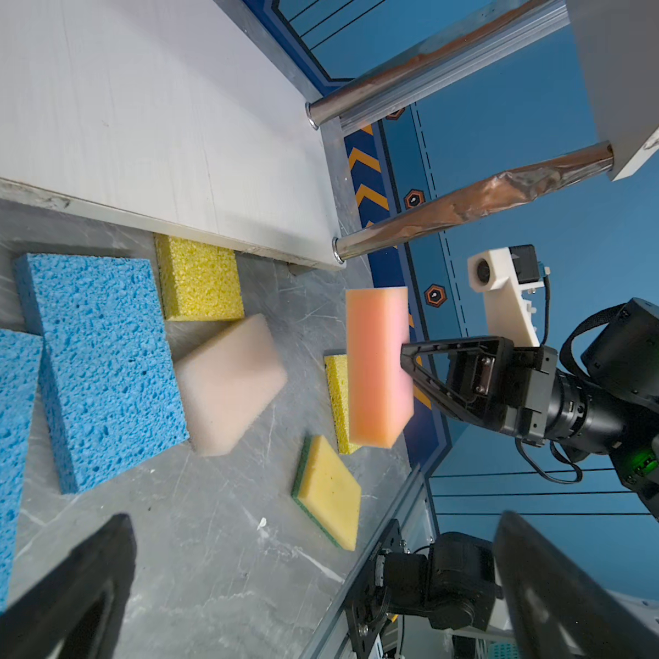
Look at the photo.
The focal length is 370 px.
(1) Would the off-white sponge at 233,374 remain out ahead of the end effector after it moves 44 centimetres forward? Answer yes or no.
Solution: No
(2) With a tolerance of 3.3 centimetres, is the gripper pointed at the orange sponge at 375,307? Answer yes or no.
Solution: No
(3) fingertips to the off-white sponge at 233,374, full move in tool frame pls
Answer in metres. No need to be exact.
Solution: It's 0.06 metres left, 0.08 metres down and 0.19 metres forward.
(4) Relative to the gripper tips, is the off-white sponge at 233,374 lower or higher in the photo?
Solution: In the photo, the off-white sponge at 233,374 appears higher than the gripper tips.
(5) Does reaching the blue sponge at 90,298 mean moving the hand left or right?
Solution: The answer is left.
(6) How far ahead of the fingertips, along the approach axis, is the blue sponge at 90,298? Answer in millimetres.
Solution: 140 millimetres more.
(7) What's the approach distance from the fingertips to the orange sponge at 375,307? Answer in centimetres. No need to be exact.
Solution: 17 centimetres.
